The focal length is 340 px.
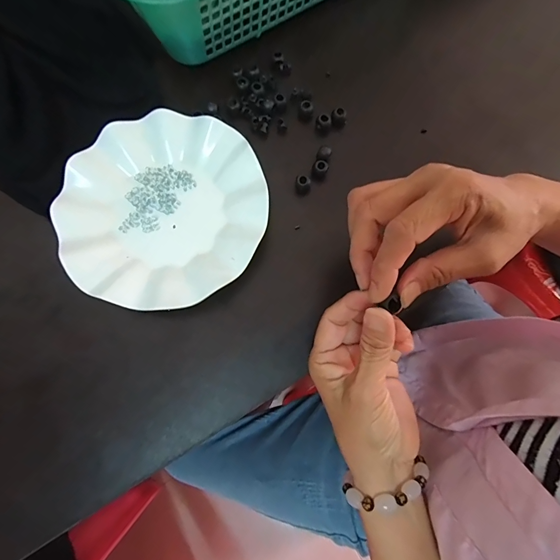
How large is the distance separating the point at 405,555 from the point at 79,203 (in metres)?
0.379

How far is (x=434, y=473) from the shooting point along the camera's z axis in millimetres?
258

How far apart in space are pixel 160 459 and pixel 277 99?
348mm

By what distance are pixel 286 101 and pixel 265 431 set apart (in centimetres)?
44.7

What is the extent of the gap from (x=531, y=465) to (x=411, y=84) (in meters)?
0.361

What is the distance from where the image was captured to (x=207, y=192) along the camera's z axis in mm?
323

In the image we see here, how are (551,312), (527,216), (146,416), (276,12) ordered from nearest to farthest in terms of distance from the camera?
1. (527,216)
2. (146,416)
3. (276,12)
4. (551,312)

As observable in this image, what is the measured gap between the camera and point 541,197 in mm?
227

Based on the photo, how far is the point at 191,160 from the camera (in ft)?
1.065

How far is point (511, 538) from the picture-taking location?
18.2cm

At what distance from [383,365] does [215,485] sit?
16.59 inches

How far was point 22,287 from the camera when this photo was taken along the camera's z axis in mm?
312

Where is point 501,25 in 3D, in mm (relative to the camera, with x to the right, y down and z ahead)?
(252, -289, 383)

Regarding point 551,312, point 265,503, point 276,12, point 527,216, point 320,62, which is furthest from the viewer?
point 551,312

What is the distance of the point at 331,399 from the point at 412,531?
0.101 m

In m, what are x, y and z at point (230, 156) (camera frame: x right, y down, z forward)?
(-0.047, -0.118, 0.320)

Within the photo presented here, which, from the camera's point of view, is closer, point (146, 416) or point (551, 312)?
point (146, 416)

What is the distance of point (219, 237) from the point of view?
1.020 feet

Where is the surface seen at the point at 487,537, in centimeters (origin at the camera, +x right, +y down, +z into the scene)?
(11.8, 14.6, 19.1)

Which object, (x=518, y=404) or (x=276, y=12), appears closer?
(x=518, y=404)

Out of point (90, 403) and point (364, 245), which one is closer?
point (364, 245)

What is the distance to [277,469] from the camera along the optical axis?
0.465 metres

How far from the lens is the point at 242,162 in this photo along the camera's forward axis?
0.317 metres
